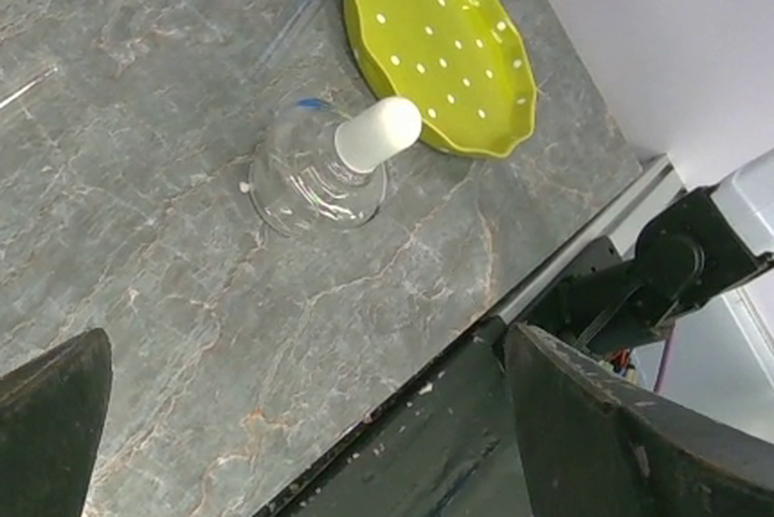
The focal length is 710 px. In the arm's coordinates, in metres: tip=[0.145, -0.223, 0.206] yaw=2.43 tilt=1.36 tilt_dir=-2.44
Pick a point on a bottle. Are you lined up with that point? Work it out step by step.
Bottle: pixel (319, 161)
Spot straight below the gripper: (42, 463)
Gap right in the picture ≈ 0.103 m
Gap up in the picture ≈ 0.156 m
Picture right, in the arm's axes = (cos(yaw), sin(yaw)) = (cos(2.43), sin(2.43)) = (-0.757, 0.653)
Picture up, in the arm's axes = (-sin(yaw), cos(yaw)) = (-0.653, -0.757)
Move = gap right × picture right + gap up × picture up = 0.103 × (-0.757, 0.653) + 0.156 × (-0.653, -0.757) = (-0.180, -0.051) m
Goal = tip + move = (0.145, -0.223) + (-0.180, -0.051) = (-0.035, -0.274) m
Distance to move = √((-0.180)² + (-0.051)²) = 0.187 m
Lined up (within 0.02 m)? 0.187 ≥ 0.02, so no
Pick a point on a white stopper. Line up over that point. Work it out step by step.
White stopper: pixel (387, 128)
Spot straight below the gripper: (42, 463)
Gap right in the picture ≈ 0.111 m
Gap up in the picture ≈ 0.154 m
Picture right, in the arm's axes = (cos(yaw), sin(yaw)) = (cos(2.43), sin(2.43)) = (-0.757, 0.653)
Picture up, in the arm's axes = (-sin(yaw), cos(yaw)) = (-0.653, -0.757)
Move = gap right × picture right + gap up × picture up = 0.111 × (-0.757, 0.653) + 0.154 × (-0.653, -0.757) = (-0.185, -0.044) m
Goal = tip + move = (0.145, -0.223) + (-0.185, -0.044) = (-0.040, -0.267) m
Distance to move = √((-0.185)² + (-0.044)²) = 0.190 m
Already lined up (within 0.02 m)? 0.190 ≥ 0.02, so no
